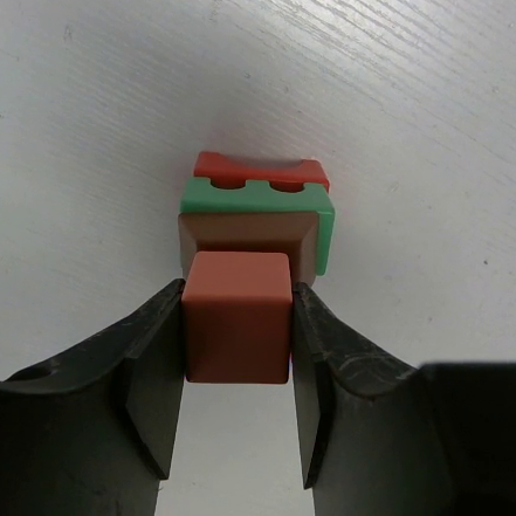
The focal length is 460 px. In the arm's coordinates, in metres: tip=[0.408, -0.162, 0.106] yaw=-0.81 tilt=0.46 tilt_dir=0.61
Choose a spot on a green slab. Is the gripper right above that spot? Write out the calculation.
Green slab: at (258, 197)
Where the gripper would land: (239, 291)
Error right in the picture ≈ 0.009 m
Error up in the picture ≈ 0.019 m
Picture right, in the arm's axes = (cos(yaw), sin(yaw)) = (cos(-0.81), sin(-0.81)) = (0.689, -0.724)
Picture up, in the arm's axes = (-sin(yaw), cos(yaw)) = (0.724, 0.689)
Move = error right × picture right + error up × picture up = 0.009 × (0.689, -0.724) + 0.019 × (0.724, 0.689) = (0.020, 0.007) m
New position = tip + move = (0.408, -0.162) + (0.020, 0.007) = (0.428, -0.155) m
Length of the move = √(0.020² + 0.007²) = 0.021 m
Lined up (within 0.02 m)? 0.021 ≥ 0.02, so no
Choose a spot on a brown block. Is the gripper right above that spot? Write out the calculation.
Brown block: at (289, 234)
Where the gripper would land: (239, 291)
Error right in the picture ≈ 0.017 m
Error up in the picture ≈ 0.014 m
Picture right, in the arm's axes = (cos(yaw), sin(yaw)) = (cos(-0.81), sin(-0.81)) = (0.689, -0.724)
Picture up, in the arm's axes = (-sin(yaw), cos(yaw)) = (0.724, 0.689)
Move = error right × picture right + error up × picture up = 0.017 × (0.689, -0.724) + 0.014 × (0.724, 0.689) = (0.022, -0.003) m
New position = tip + move = (0.408, -0.162) + (0.022, -0.003) = (0.430, -0.165) m
Length of the move = √(0.022² + (-0.003)²) = 0.022 m
Lined up (within 0.02 m)? 0.022 ≥ 0.02, so no
